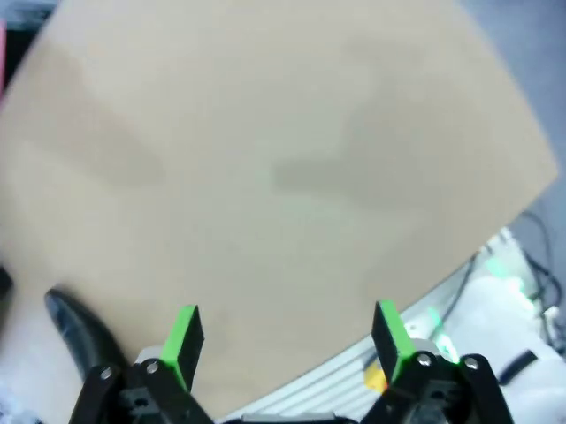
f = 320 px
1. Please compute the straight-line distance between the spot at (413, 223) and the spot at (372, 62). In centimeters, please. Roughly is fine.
17
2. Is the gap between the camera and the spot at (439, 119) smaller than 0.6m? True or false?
True
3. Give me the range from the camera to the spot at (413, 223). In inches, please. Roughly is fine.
12
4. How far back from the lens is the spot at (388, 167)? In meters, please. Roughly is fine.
0.30
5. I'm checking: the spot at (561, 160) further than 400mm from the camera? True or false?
True
